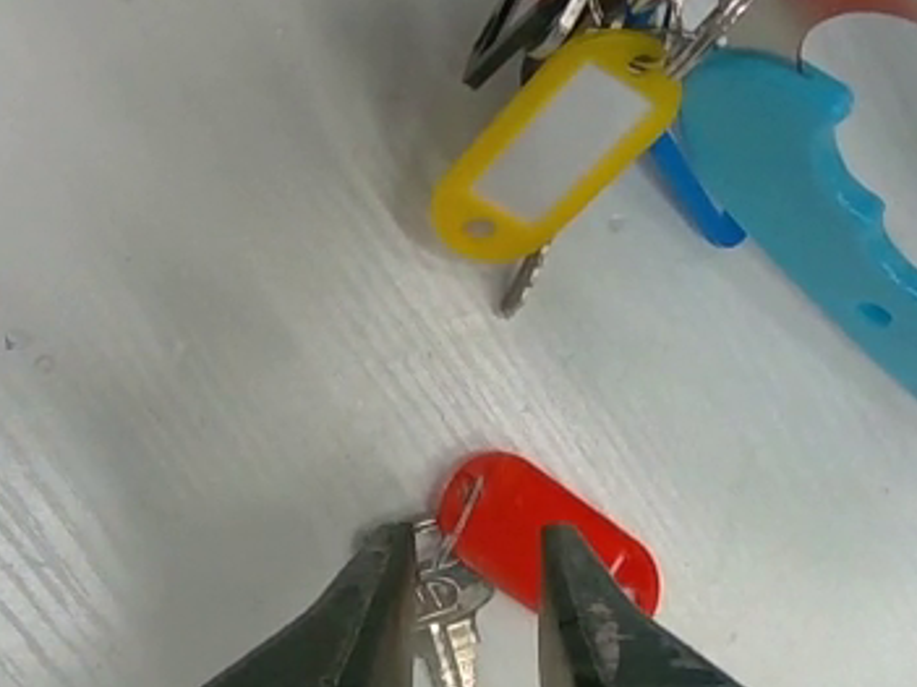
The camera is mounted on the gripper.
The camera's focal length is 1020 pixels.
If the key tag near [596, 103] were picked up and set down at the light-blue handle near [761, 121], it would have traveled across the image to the right.
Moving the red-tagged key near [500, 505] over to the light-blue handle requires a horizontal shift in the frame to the right.
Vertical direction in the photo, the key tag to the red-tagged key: down.
